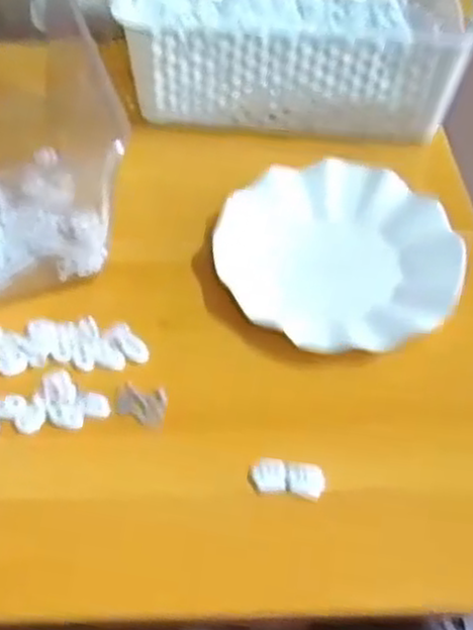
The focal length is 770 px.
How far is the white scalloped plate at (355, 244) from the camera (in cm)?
59.9
